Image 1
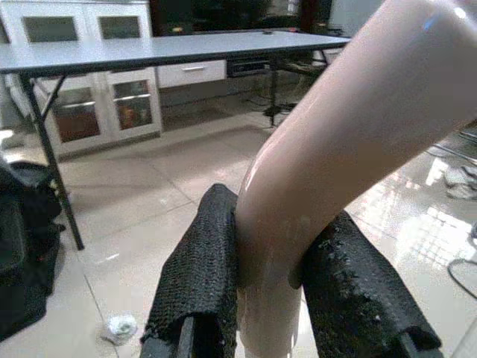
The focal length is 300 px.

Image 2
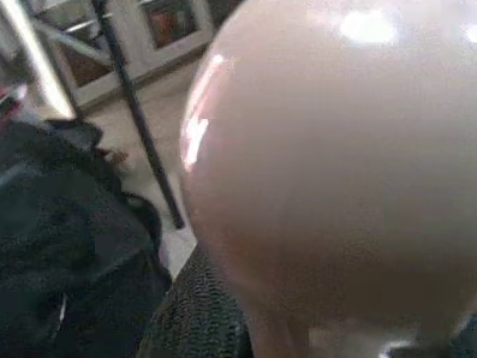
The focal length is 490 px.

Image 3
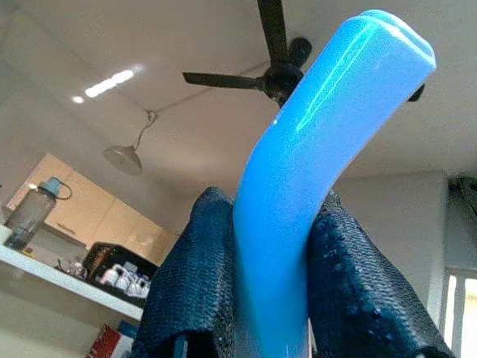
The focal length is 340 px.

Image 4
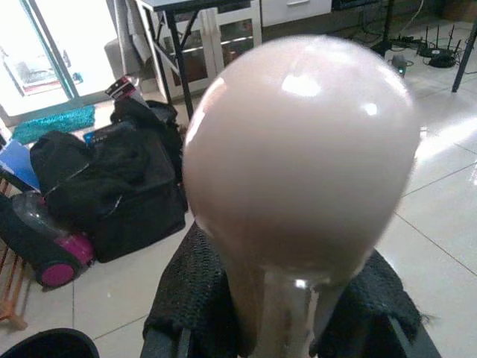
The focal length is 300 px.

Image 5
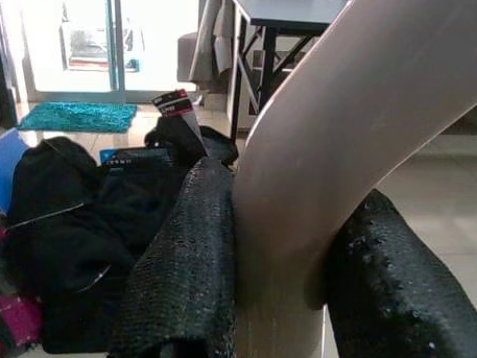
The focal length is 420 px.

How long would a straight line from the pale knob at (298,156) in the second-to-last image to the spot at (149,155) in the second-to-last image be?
41.0 in
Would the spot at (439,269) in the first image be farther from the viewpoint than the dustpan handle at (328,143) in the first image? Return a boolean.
true
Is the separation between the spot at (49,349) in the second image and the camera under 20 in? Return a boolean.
false
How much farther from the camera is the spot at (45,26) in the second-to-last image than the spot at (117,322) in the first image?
33.5 in
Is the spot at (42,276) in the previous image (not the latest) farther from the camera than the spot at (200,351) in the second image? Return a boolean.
true
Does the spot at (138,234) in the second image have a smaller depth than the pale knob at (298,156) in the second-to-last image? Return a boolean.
false
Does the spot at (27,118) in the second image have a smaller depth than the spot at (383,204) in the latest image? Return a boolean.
false
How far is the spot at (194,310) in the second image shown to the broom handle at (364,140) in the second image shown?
1.2 in
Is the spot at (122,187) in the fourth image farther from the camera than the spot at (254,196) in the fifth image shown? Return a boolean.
true
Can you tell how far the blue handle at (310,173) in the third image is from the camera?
3.1 in
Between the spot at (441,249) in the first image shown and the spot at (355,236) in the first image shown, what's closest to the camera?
the spot at (355,236) in the first image shown
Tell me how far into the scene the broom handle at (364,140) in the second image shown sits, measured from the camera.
1.9 in
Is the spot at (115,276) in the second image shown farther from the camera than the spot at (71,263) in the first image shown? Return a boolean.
false
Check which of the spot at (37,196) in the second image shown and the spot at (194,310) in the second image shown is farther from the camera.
the spot at (37,196) in the second image shown
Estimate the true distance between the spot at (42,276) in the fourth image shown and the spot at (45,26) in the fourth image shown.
57.0 in
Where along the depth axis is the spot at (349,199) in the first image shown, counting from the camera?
2.5 in
